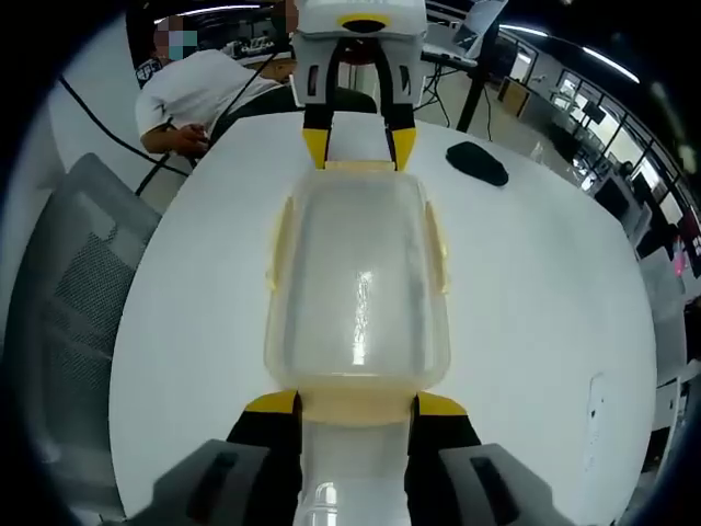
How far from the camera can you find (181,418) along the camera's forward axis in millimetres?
132

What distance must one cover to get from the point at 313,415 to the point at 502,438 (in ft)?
0.560

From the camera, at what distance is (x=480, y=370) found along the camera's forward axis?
0.165 metres

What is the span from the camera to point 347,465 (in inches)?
5.15

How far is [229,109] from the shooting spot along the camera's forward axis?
19.55 inches

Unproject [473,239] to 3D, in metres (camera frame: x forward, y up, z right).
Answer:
(0.225, 0.044, 0.133)

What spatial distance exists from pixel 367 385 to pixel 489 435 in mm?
137

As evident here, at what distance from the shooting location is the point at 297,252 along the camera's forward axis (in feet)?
0.511

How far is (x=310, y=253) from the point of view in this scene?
154 millimetres

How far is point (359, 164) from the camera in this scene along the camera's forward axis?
0.182 metres

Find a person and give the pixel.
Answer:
(203, 92)

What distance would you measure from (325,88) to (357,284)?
0.151 metres

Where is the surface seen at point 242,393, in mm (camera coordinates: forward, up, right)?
(150, -89, -85)

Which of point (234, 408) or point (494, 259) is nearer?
point (234, 408)

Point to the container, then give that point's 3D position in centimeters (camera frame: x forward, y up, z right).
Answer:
(359, 287), at (14.3, -0.5, 0.5)

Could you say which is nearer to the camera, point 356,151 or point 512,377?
point 512,377

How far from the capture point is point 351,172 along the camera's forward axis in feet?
0.601

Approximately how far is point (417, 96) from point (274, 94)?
0.658 metres
